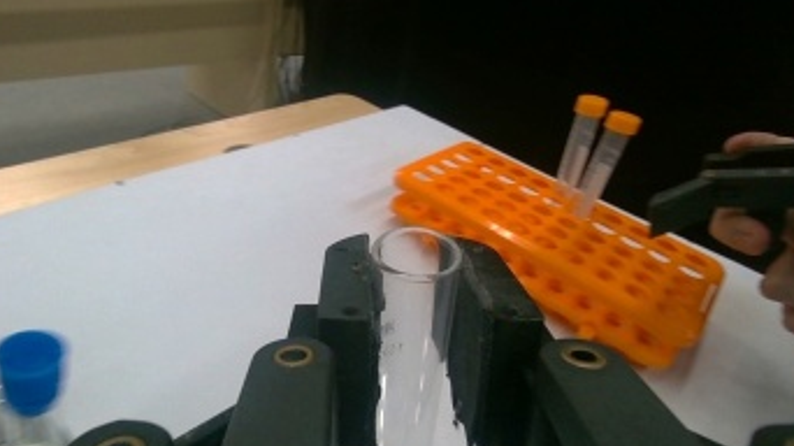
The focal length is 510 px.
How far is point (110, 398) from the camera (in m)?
0.26
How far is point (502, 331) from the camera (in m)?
0.08
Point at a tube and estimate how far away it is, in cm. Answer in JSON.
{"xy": [414, 254], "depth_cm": 10.0}
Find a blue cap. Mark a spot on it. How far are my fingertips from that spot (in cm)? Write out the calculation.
Where the fingertips would meet: pixel (397, 305), depth ≈ 11.4 cm
Blue cap: pixel (31, 349), depth ≈ 13.0 cm
Forward = object depth − fingertip depth = 13.0 − 11.4 = 1.6 cm
Right of the fingertips ≈ -9.3 cm
Down from the fingertips ≈ 1.3 cm
Total distance = √(forward² + right² + down²) = √(1.6² + (-9.3)² + 1.3²) = 9.5 cm
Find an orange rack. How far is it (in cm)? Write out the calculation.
Pixel: (628, 284)
Edge pixels: (398, 172), (703, 324)
Size in pixels = √((703 − 398)² + (324 − 172)²) = 341 px
Real size ≈ 24.0 cm
Distance from the camera = focal length × real size / size in pixels = 510 × 24.0 / 341 = 35.9 cm
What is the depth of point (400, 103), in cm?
146.2
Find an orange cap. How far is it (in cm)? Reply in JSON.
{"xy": [623, 124], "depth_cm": 35.8}
